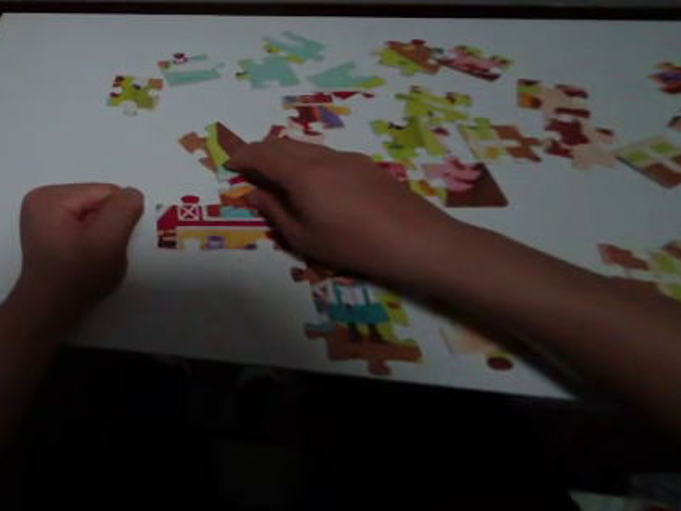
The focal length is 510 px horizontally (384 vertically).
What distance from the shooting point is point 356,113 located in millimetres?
479

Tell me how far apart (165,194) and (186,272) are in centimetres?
8.0

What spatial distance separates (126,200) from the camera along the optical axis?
275mm

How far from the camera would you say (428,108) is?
50.2 centimetres

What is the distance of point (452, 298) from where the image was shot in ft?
1.203

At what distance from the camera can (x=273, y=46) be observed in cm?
49.5

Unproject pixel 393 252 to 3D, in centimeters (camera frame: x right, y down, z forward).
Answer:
(2.8, -0.3, 35.5)

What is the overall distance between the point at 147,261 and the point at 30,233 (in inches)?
4.23

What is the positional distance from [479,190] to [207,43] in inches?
11.49

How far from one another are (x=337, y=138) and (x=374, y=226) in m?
0.150

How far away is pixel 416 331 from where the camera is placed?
411mm

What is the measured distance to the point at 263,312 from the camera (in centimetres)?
38.3

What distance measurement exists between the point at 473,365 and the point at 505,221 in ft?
0.459

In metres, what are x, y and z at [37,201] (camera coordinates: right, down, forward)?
(-0.167, -0.030, 0.271)

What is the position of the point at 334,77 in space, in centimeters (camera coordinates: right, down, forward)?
(0.8, -21.3, 49.4)

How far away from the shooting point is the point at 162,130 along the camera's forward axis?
41.6cm

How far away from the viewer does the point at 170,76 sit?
1.460 ft

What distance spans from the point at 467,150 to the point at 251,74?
0.197 m
